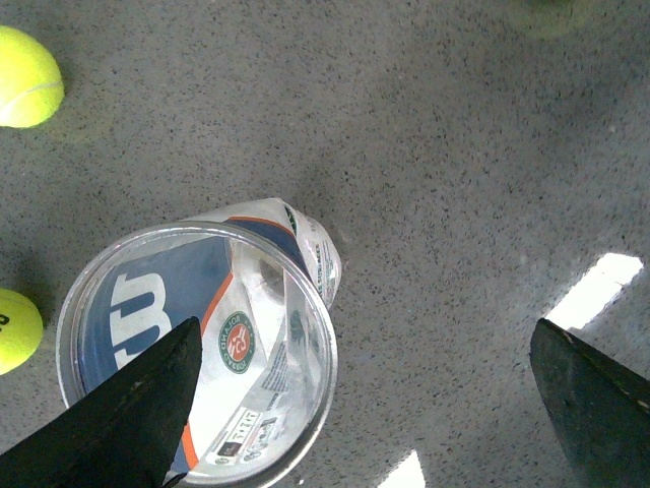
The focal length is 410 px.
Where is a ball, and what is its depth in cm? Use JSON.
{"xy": [30, 75], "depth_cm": 28.4}
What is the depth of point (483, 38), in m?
0.292
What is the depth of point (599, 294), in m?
0.295
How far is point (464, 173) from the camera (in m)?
0.299
